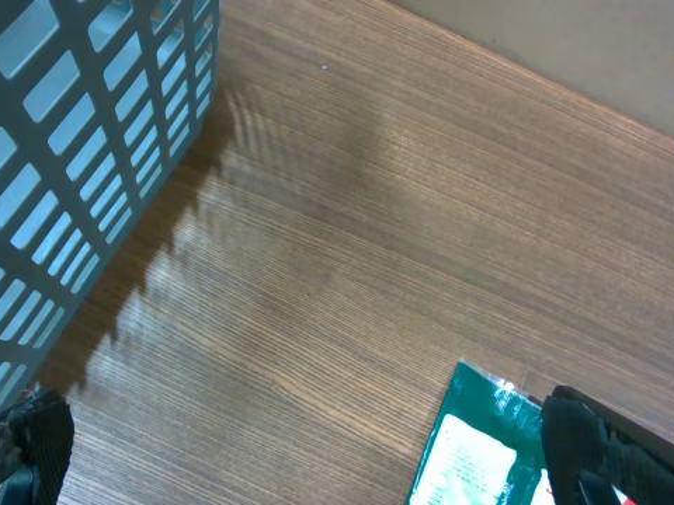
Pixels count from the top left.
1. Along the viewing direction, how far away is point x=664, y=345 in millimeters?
380
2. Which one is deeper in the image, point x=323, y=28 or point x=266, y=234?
point x=323, y=28
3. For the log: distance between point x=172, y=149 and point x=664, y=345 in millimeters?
412
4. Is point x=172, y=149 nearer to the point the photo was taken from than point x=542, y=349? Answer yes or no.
Yes.
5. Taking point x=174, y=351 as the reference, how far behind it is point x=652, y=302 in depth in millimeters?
81
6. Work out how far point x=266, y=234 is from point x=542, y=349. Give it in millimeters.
232
